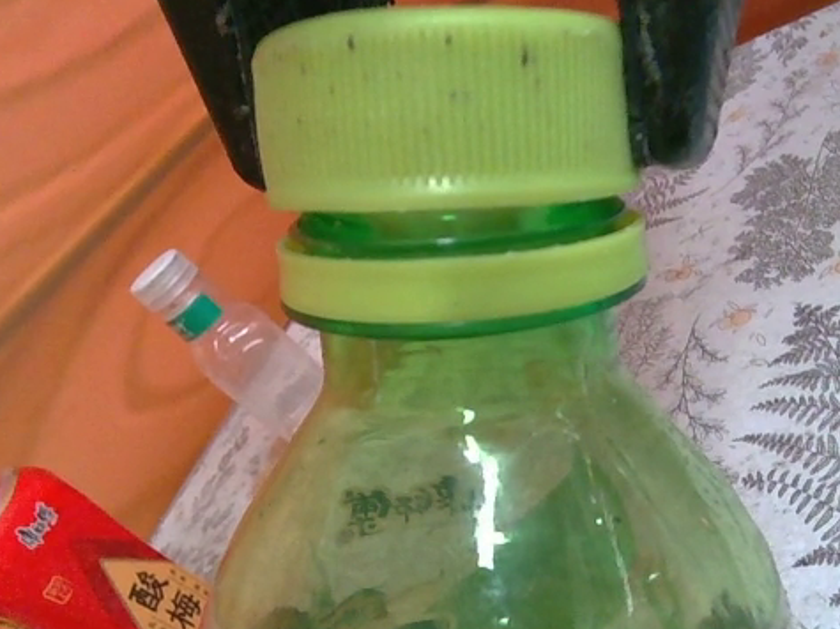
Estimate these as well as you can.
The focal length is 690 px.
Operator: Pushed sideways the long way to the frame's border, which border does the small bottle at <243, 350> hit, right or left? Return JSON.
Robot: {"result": "right"}
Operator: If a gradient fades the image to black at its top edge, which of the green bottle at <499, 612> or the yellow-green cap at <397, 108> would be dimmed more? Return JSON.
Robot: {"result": "the yellow-green cap"}
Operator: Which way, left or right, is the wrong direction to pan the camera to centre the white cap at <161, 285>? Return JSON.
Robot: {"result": "right"}
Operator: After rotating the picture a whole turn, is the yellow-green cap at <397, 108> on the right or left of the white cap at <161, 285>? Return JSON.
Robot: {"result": "right"}
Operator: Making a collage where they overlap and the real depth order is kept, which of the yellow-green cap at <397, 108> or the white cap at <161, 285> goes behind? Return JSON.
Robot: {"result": "the white cap"}
